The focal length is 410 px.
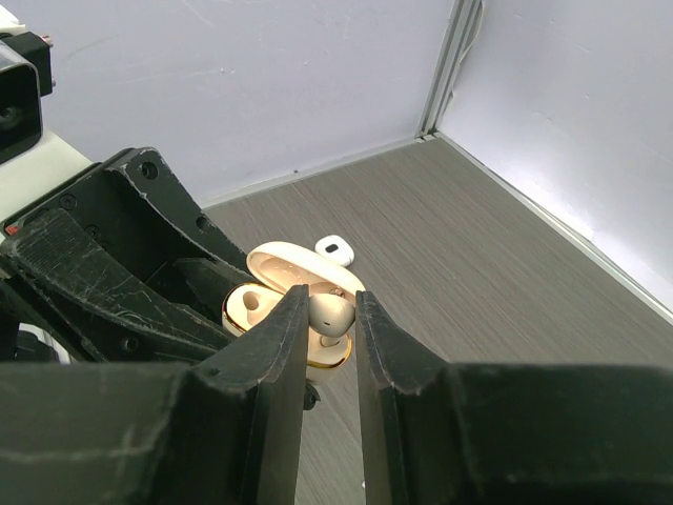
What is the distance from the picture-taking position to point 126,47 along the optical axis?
481mm

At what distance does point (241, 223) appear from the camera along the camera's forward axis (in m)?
0.61

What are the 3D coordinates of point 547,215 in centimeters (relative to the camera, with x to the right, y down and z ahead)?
(36.8, -6.5, 72.1)

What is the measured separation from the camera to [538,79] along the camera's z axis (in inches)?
26.43

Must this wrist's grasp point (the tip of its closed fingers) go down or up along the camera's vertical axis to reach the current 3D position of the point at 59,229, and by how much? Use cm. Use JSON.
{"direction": "up", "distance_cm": 2.6}

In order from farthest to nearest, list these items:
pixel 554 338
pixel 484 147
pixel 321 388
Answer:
pixel 484 147
pixel 554 338
pixel 321 388

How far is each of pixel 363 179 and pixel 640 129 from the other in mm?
406

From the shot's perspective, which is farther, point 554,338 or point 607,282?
point 607,282

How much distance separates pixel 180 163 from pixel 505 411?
2.185 ft

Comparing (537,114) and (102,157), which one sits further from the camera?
(537,114)

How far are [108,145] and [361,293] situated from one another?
54.0 cm

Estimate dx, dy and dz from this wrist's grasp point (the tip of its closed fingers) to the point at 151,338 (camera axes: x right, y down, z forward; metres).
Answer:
(-0.069, 0.015, 0.009)

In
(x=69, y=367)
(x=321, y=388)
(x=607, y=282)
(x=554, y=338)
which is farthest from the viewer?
(x=607, y=282)

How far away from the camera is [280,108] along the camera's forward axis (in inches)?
25.92

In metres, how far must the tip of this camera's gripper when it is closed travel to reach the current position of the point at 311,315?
0.008

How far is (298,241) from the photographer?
1.961 feet

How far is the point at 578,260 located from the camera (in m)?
0.64

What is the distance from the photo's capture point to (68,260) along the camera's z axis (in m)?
0.14

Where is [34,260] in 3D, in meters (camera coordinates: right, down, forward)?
(-0.102, 0.003, 0.137)

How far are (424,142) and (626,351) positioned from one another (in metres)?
0.49

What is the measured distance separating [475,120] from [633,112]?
0.29 m

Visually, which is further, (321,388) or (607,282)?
(607,282)

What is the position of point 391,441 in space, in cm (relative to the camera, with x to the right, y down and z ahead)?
(0.7, 2.5, 5.5)

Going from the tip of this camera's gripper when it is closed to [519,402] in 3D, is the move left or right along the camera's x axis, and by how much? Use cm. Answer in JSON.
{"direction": "right", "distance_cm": 1.7}

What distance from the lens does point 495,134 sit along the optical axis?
2.558 ft

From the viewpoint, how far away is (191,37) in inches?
20.16

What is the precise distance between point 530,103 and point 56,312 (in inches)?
29.48
